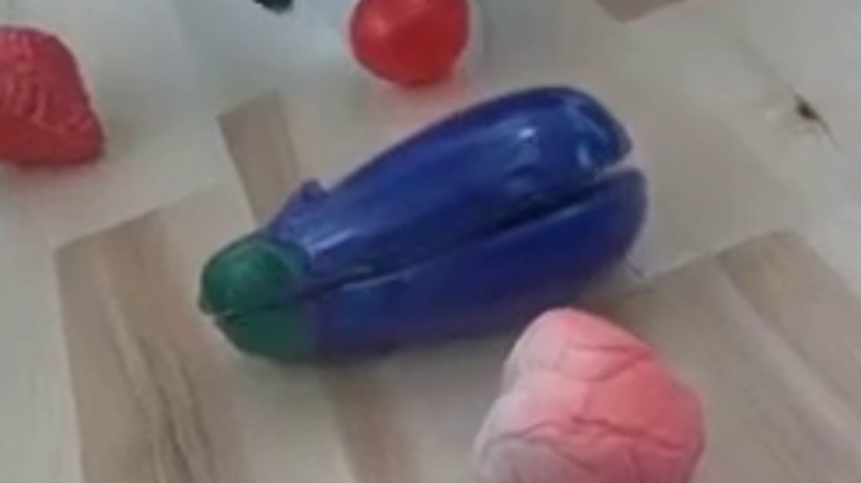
How far is the strawberry seen at 26,120 to the purple eggplant seen at 460,236? (Unit: inches)
About 4.9 inches, straight-line.

Could you figure out which of the lumpy pink fruit and the purple eggplant is farther away?
My answer is the purple eggplant.

Quick question, how long is the purple eggplant? (Unit: inches)
It's 2.7 inches long.

What's the purple eggplant's width? (Unit: inches)
1.3 inches

